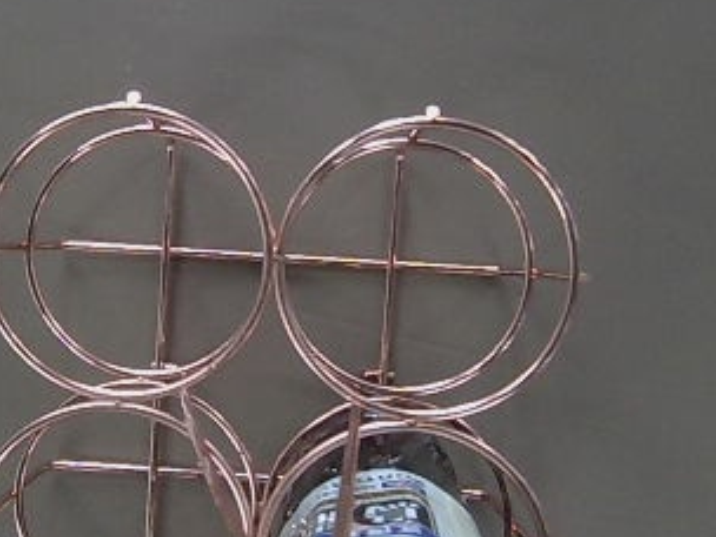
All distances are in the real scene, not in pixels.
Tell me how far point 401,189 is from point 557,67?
2.85 inches

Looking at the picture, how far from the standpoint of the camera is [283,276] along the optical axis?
1.392 ft

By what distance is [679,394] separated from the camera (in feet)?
1.421

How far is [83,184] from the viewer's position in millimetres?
418

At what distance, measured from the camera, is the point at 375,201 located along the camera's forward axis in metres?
0.425

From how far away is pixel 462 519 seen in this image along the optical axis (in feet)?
1.091

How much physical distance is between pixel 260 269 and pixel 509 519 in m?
0.135

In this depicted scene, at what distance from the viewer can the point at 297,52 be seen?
422 millimetres

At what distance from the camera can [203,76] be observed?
420 mm

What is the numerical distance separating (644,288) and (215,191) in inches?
6.54

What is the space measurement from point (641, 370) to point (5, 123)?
262mm

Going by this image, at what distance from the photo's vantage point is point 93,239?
0.419 metres

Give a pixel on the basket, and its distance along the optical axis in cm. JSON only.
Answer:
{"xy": [166, 248], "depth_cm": 41.9}

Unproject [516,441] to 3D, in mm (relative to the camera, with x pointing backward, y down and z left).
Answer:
(-430, 67, -61)

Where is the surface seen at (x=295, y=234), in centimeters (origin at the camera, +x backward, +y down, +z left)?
(-42.4, -1.3, 2.4)
